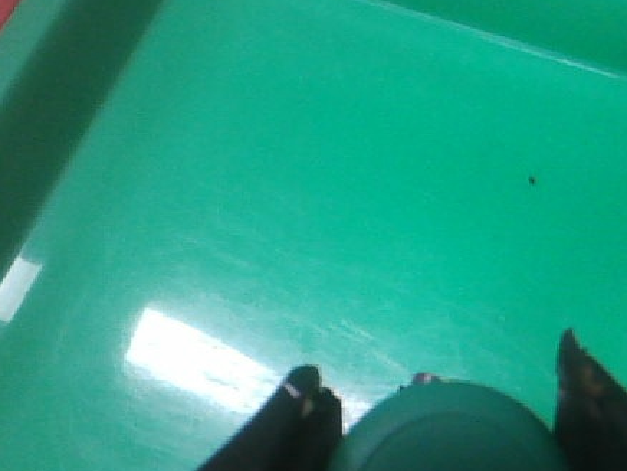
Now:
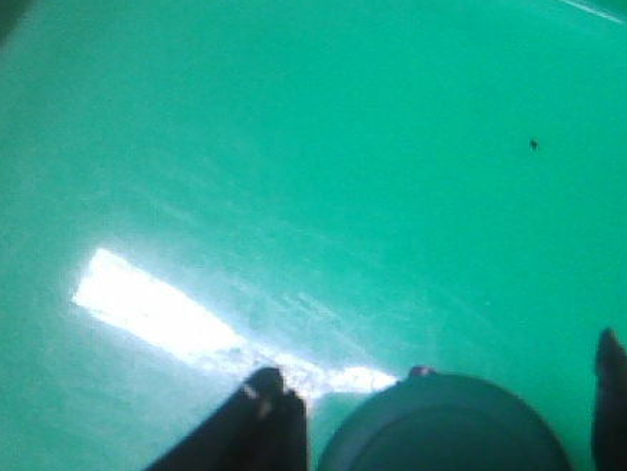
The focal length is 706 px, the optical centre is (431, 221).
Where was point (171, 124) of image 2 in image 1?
[226, 187]
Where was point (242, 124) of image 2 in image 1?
[284, 182]
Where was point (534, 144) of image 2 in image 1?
[532, 181]
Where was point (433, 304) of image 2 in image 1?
[456, 323]
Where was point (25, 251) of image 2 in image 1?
[111, 301]
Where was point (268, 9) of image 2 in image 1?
[300, 85]
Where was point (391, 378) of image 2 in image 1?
hidden
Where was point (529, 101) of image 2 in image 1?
[527, 144]
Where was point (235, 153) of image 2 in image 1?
[280, 207]
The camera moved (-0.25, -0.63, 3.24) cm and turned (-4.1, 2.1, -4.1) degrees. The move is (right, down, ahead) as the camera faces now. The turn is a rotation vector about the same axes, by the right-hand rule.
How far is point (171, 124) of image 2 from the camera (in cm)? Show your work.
Same point in image 1: (226, 187)
Lens distortion: small
Corrected for the turn = (226, 187) rotated by (4.1, -2.1, 4.1) degrees = (201, 120)
Disparity in x = 201 - 171 = 30 px
Pixels from centre = 201 - 431 = -230 px
Depth = (focal length * move right - pixels from centre * move ahead) / disparity = (706 * (-0.25) - (-230) * 3.24) / 30 = (-176.5 - (-745.2)) / 30 = 568.7 / 30 = 19.0 cm
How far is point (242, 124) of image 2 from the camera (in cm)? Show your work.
Same point in image 1: (284, 182)
Lens distortion: small
Corrected for the turn = (284, 182) rotated by (4.1, -2.1, 4.1) degrees = (261, 119)
Disparity in x = 261 - 242 = 19 px
Pixels from centre = 261 - 431 = -170 px
Depth = (focal length * move right - pixels from centre * move ahead) / disparity = (706 * (-0.25) - (-170) * 3.24) / 19 = (-176.5 - (-550.8)) / 19 = 374.3 / 19 = 19.7 cm
